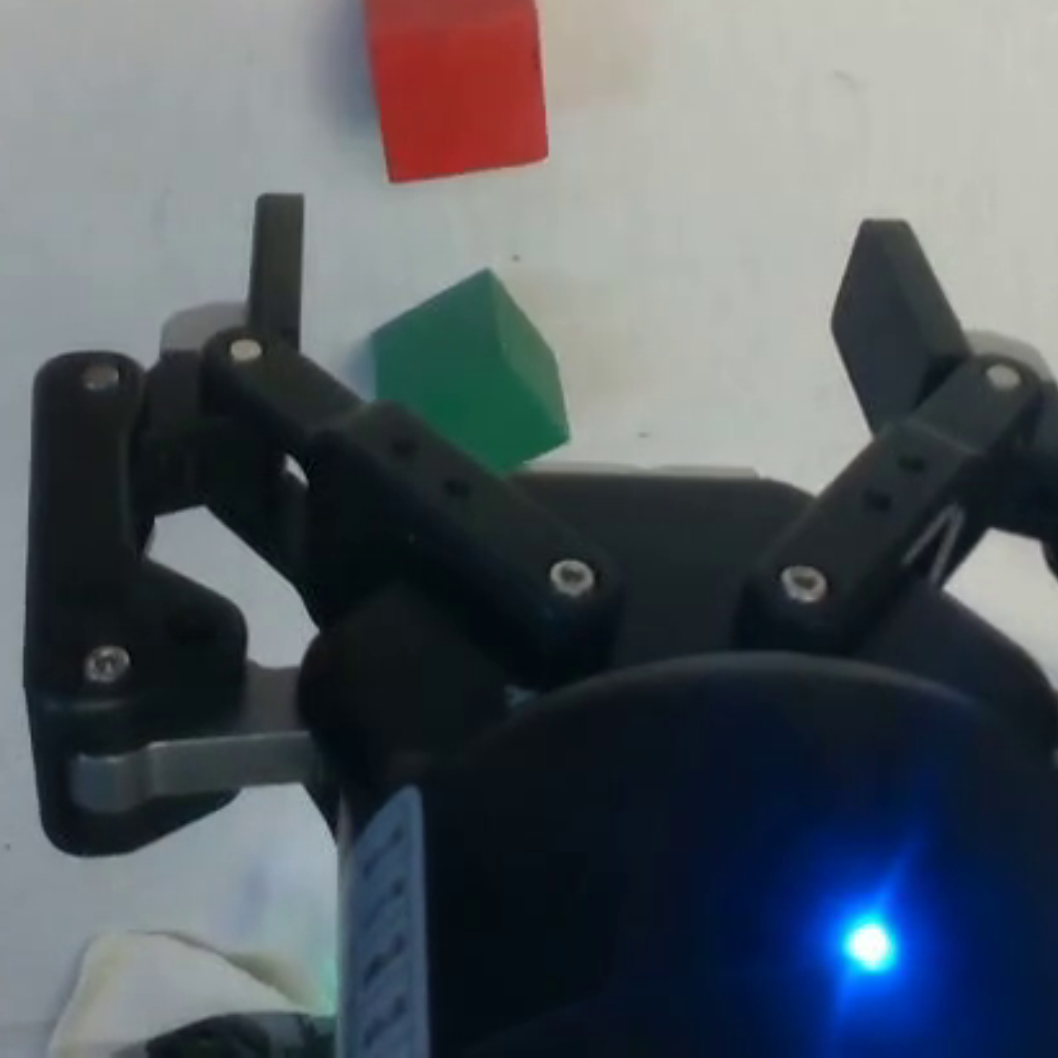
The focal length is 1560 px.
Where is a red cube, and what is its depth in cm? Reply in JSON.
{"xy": [451, 29], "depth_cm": 44.2}
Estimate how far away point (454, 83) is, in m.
0.452
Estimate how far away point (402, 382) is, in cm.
54.5
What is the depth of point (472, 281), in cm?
55.6
